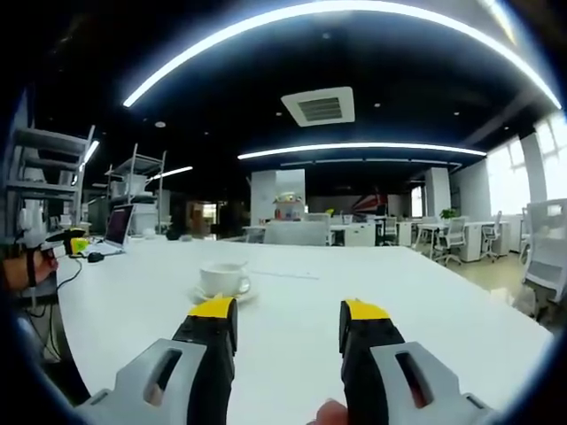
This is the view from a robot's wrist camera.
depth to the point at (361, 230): 3.1 metres
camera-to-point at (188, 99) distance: 2.1 metres
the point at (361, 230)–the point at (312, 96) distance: 2.3 metres
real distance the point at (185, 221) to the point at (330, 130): 4.7 metres
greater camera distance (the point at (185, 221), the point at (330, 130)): The point at (185, 221)
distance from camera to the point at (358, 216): 5.2 metres
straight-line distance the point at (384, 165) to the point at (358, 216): 1.8 metres
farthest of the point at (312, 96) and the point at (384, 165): The point at (384, 165)
